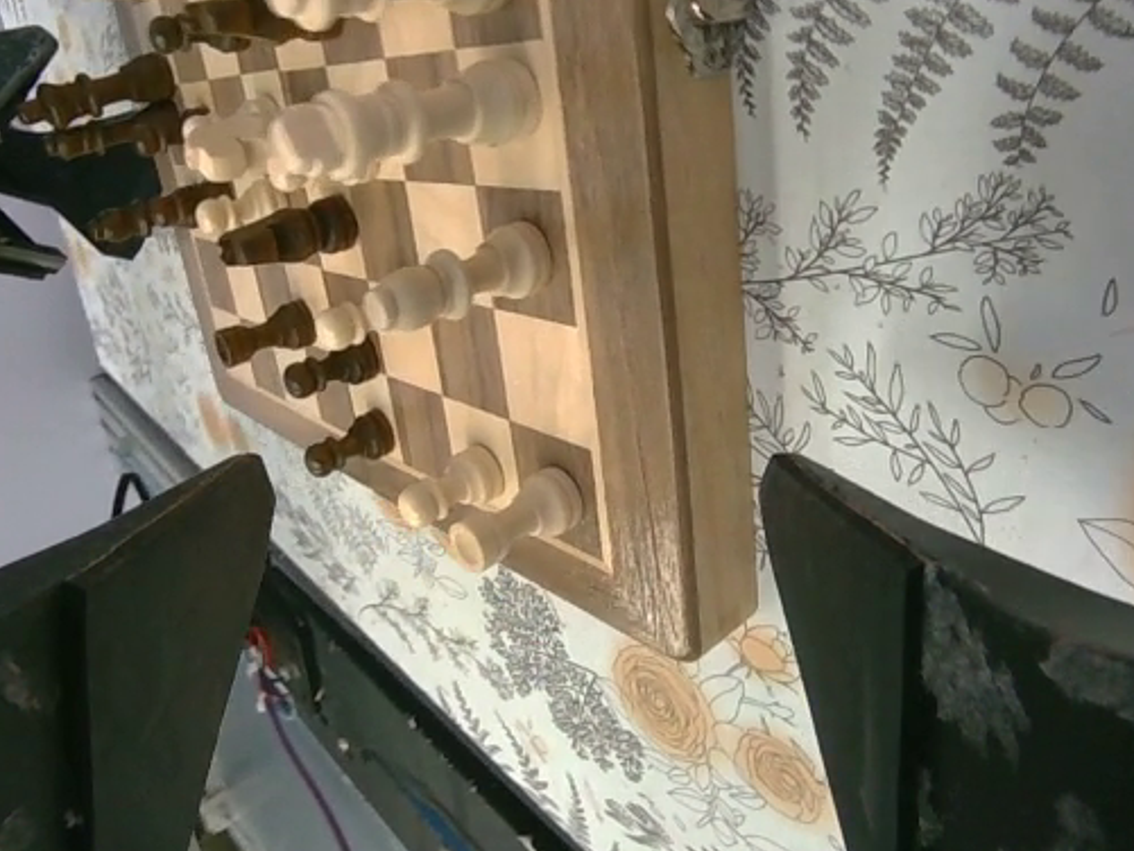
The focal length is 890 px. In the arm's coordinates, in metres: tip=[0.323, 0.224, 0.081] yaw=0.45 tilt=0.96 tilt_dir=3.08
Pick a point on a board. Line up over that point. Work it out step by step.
Board: at (610, 376)
Going straight down, the gripper lands at: (775, 359)
Offset right in the picture ≈ -0.025 m
Offset up in the picture ≈ -0.006 m
Picture right, in the arm's axes = (cos(yaw), sin(yaw)) = (cos(0.45), sin(0.45)) = (0.900, 0.435)
Picture up, in the arm's axes = (-sin(yaw), cos(yaw)) = (-0.435, 0.900)
Move = offset right * picture right + offset up * picture up = -0.025 * (0.900, 0.435) + (-0.006) * (-0.435, 0.900) = (-0.020, -0.016) m
Target = tip + move = (0.323, 0.224) + (-0.020, -0.016) = (0.303, 0.208) m
Distance to move = sqrt((-0.020)^2 + (-0.016)^2) = 0.026 m
Lined up already (within 0.02 m)? 0.026 >= 0.02, so no
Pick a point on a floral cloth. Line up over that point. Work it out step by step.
Floral cloth: at (988, 73)
Going straight down, the gripper lands at: (775, 359)
Offset right in the picture ≈ 0.033 m
Offset up in the picture ≈ 0.063 m
Picture right, in the arm's axes = (cos(yaw), sin(yaw)) = (cos(0.45), sin(0.45)) = (0.900, 0.435)
Picture up, in the arm's axes = (-sin(yaw), cos(yaw)) = (-0.435, 0.900)
Move = offset right * picture right + offset up * picture up = 0.033 * (0.900, 0.435) + 0.063 * (-0.435, 0.900) = (0.002, 0.071) m
Target = tip + move = (0.323, 0.224) + (0.002, 0.071) = (0.325, 0.295) m
Distance to move = sqrt(0.002^2 + 0.071^2) = 0.071 m
Lined up already (within 0.02 m)? 0.071 >= 0.02, so no
